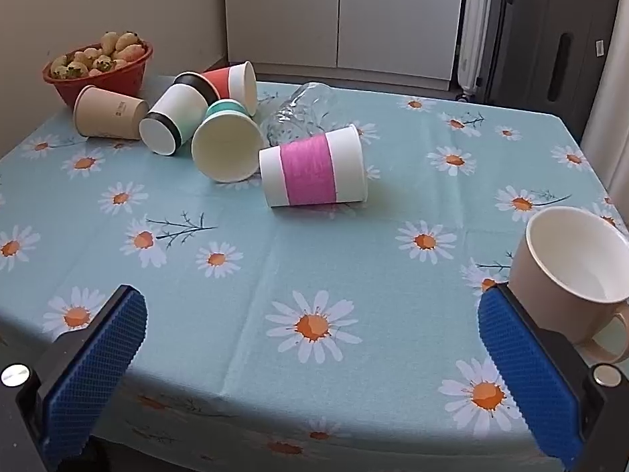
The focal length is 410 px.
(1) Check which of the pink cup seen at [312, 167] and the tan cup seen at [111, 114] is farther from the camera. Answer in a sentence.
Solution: In this photo, of the pink cup seen at [312, 167] and the tan cup seen at [111, 114], the more distant one is the tan cup.
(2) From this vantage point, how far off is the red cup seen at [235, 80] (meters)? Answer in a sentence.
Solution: From the lens, the red cup seen at [235, 80] is about 0.51 m away.
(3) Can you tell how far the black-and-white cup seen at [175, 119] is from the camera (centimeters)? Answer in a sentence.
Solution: From the lens, the black-and-white cup seen at [175, 119] is about 45 cm away.
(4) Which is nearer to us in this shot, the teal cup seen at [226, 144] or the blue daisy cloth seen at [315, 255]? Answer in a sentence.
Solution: In the depth comparison of the teal cup seen at [226, 144] and the blue daisy cloth seen at [315, 255], the closer one is the blue daisy cloth.
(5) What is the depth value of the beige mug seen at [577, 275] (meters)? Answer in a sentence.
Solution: The z-distance from the camera to the beige mug seen at [577, 275] is 0.28 m.
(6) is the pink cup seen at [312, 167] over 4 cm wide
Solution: Yep
